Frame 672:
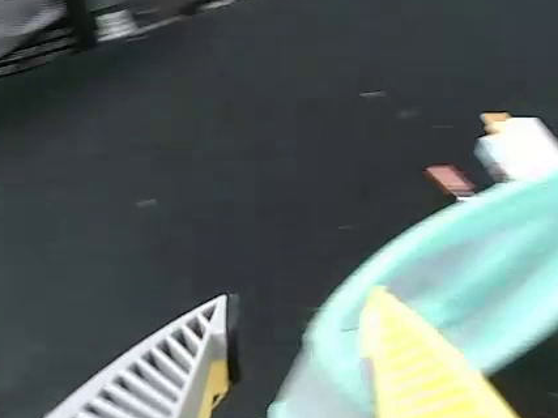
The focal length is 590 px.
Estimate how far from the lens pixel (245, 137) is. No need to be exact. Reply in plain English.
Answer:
From the viewpoint of this photo, pixel (245, 137) is 0.46 metres away.
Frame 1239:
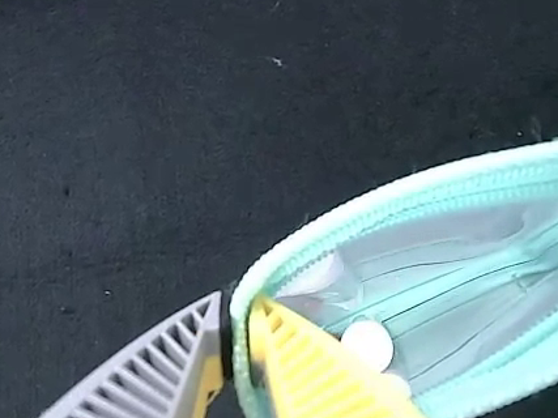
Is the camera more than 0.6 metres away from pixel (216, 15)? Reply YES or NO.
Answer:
NO
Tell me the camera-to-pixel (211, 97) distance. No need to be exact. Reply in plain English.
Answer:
From the lens, pixel (211, 97) is about 0.32 metres away.
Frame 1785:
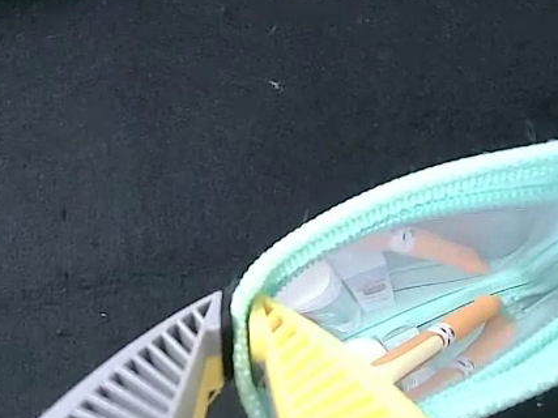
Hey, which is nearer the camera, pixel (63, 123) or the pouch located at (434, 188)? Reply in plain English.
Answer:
From the camera's viewpoint, the closer of pixel (63, 123) and the pouch located at (434, 188) is the pouch located at (434, 188).
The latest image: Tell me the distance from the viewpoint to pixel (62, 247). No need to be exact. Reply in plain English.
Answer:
The range from the camera to pixel (62, 247) is 0.32 metres.
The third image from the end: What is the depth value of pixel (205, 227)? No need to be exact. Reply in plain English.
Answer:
Seen from the camera, pixel (205, 227) lies at a depth of 0.42 metres.
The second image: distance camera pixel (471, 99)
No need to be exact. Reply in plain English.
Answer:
Measured from the camera, pixel (471, 99) is 0.31 metres away.
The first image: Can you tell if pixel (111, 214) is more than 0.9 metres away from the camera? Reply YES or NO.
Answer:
NO
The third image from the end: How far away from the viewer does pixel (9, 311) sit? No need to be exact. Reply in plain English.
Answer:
The camera sees pixel (9, 311) at a depth of 0.39 metres.
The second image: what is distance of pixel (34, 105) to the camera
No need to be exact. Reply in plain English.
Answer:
From the lens, pixel (34, 105) is about 0.33 metres away.
